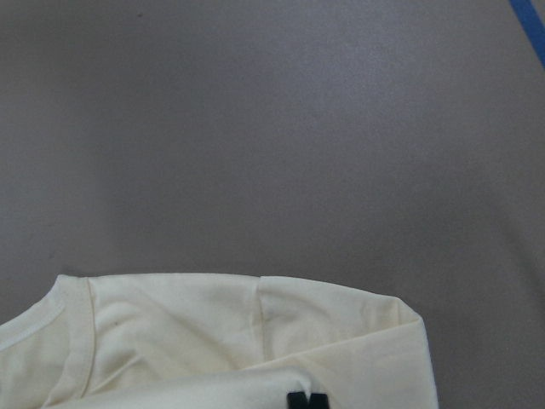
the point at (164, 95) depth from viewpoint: 26.1 centimetres
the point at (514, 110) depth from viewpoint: 21.4 centimetres
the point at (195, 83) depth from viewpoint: 25.7 centimetres
